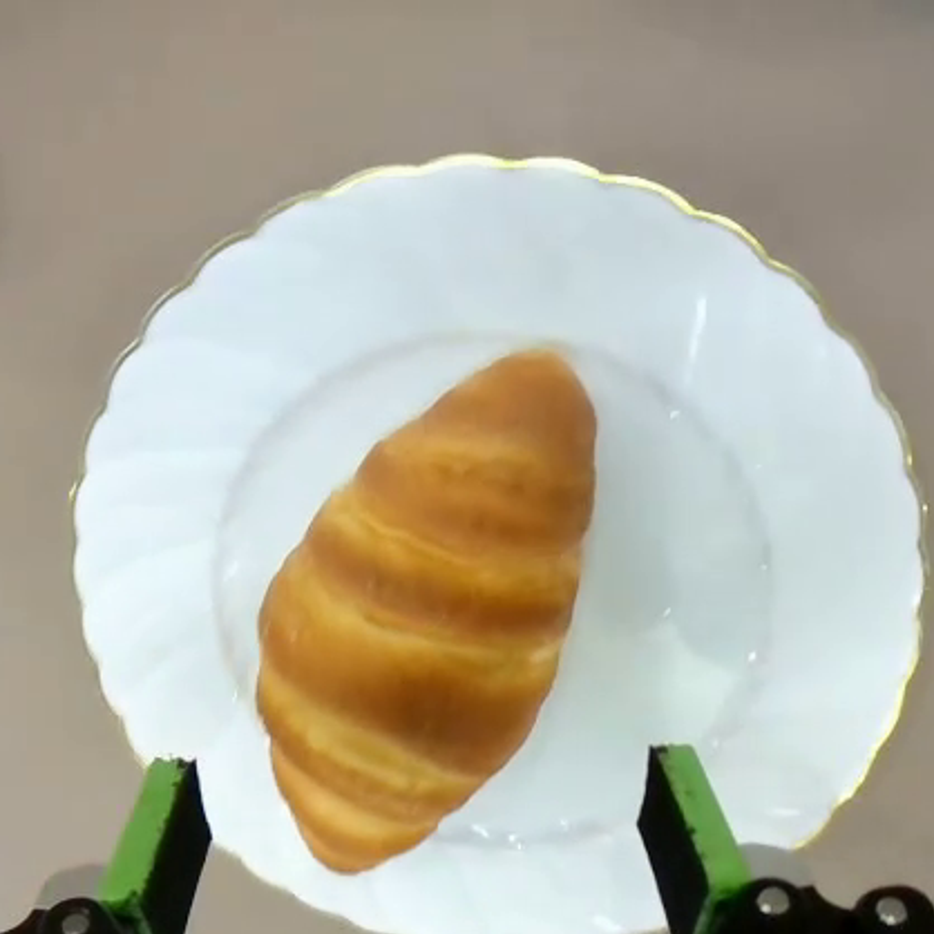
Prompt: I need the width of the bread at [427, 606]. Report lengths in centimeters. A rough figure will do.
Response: 6 centimeters

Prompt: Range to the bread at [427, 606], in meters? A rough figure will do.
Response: 0.16 meters

